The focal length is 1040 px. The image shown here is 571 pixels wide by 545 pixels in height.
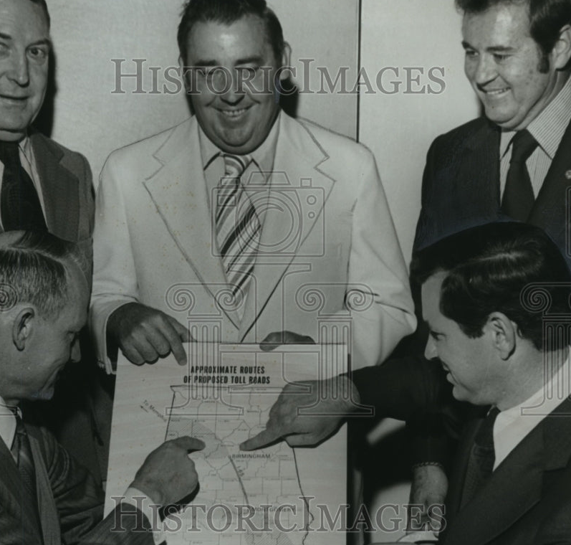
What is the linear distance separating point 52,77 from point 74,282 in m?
0.69

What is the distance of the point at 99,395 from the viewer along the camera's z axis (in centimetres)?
329

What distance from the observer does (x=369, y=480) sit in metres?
3.31

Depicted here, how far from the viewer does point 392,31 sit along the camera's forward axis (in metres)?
3.35

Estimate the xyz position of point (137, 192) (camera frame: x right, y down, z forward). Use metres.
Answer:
(-0.47, -0.25, 3.28)

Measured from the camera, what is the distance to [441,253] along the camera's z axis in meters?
3.26

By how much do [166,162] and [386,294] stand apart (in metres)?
0.81

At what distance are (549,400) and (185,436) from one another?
1099mm

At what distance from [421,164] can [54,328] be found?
4.15 feet

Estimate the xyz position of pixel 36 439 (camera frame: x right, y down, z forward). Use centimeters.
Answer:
(-75, 50, 311)

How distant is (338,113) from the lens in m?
3.34

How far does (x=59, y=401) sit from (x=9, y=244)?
0.52 meters

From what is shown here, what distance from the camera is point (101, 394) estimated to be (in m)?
3.28

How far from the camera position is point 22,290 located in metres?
3.04

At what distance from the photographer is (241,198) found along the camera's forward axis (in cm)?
329

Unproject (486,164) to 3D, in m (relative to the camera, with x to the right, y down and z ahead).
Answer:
(0.64, -0.34, 3.30)

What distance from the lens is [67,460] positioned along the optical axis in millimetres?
3180

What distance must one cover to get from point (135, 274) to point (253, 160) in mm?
519
